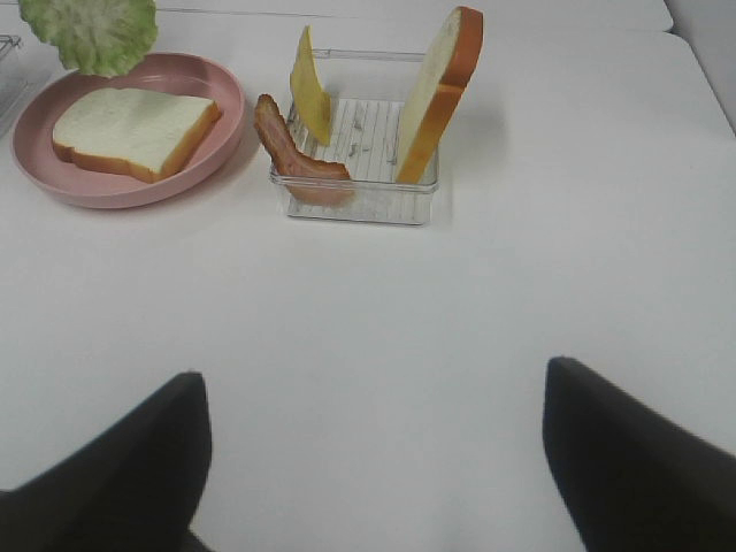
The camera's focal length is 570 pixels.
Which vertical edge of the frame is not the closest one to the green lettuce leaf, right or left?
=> right
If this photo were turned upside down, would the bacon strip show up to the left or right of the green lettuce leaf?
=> left
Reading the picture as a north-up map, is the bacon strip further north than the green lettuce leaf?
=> no
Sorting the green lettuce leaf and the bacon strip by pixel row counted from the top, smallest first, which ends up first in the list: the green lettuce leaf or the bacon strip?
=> the green lettuce leaf
